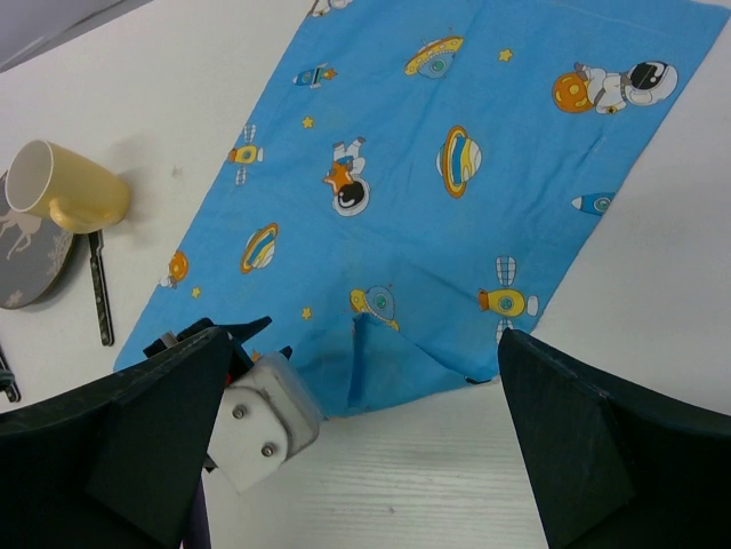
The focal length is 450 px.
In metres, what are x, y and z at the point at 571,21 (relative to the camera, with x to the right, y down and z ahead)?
(0.172, -0.205, 0.364)

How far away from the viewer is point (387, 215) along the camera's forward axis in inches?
15.77

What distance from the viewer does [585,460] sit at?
89 mm

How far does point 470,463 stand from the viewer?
34.1cm

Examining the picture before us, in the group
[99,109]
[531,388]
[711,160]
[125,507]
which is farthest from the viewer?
[99,109]

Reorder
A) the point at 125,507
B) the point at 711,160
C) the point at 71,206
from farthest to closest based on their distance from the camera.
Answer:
the point at 71,206
the point at 711,160
the point at 125,507

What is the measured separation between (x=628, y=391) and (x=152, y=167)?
1.850 feet

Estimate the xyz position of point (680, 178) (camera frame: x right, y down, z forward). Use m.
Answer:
(0.226, -0.066, 0.316)

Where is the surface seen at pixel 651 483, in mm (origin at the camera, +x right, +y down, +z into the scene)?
(44, 32, 68)

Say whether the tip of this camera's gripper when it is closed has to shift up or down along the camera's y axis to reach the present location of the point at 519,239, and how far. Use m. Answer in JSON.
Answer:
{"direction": "up", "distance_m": 0.047}

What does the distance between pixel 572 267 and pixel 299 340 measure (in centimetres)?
24.0

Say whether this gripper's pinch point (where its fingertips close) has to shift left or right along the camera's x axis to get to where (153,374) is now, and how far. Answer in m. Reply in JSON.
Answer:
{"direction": "left", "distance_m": 0.046}

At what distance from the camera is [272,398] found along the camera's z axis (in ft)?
0.60

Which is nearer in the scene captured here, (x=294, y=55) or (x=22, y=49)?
(x=294, y=55)

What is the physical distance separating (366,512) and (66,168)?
0.45m

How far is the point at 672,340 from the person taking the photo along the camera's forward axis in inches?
11.91

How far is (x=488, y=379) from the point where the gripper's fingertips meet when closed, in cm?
22.8

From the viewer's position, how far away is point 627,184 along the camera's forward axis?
1.077 feet

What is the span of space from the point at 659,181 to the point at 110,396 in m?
0.36

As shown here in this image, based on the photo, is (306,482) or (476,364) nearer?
(476,364)

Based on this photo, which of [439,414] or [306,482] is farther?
[306,482]

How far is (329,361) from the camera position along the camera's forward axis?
1.315ft

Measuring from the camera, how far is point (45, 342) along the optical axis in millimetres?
567

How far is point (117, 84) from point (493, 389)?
600 mm

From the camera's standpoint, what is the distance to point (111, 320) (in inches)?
20.63

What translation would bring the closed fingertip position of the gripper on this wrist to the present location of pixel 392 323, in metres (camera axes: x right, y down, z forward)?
(0.026, 0.022, 0.234)

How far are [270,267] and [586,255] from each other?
0.28m
